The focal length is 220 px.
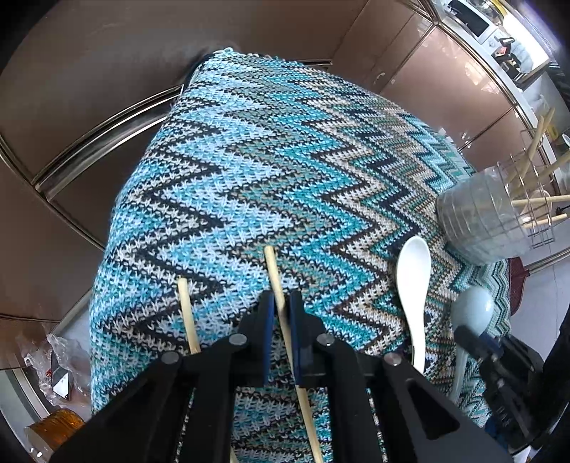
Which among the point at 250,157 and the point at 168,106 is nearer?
the point at 250,157

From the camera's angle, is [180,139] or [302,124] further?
[302,124]

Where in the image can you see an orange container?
[53,427]

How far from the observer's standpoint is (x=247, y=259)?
0.411 ft

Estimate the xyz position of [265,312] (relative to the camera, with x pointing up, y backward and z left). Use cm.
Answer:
(-3.4, -9.9, 0.8)

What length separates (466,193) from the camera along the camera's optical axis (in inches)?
6.29

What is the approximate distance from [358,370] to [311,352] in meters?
0.021

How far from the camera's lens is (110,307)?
90mm

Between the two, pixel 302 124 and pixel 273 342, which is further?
pixel 302 124

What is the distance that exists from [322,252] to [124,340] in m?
0.133

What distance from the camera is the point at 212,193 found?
0.131 m

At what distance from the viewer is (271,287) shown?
0.407 feet

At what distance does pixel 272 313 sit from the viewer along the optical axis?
103mm

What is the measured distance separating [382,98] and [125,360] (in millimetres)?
395

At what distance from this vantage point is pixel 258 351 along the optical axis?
7.5 cm

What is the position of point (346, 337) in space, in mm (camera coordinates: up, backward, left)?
(-63, -127, -42)

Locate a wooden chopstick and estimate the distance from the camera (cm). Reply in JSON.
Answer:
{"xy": [273, 267], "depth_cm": 12.7}

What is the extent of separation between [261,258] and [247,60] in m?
0.232

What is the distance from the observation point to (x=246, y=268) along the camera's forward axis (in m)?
0.124

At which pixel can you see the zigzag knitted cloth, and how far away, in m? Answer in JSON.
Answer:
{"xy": [249, 171], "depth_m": 0.144}

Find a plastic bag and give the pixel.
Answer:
(53, 370)

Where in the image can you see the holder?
[477,221]
